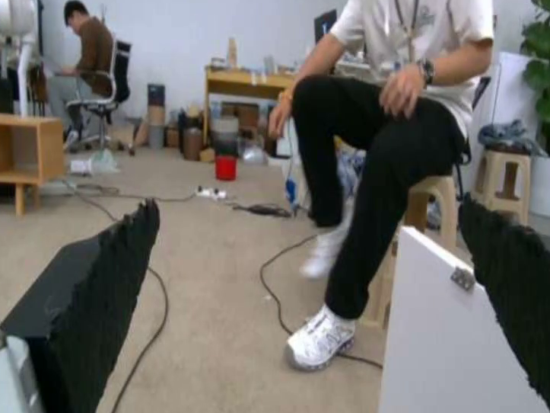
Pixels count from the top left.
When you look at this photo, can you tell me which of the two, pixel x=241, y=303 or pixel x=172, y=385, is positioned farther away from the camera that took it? pixel x=241, y=303
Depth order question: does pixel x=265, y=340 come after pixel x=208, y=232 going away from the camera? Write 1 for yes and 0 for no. 0
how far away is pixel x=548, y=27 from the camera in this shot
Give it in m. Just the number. 3.35
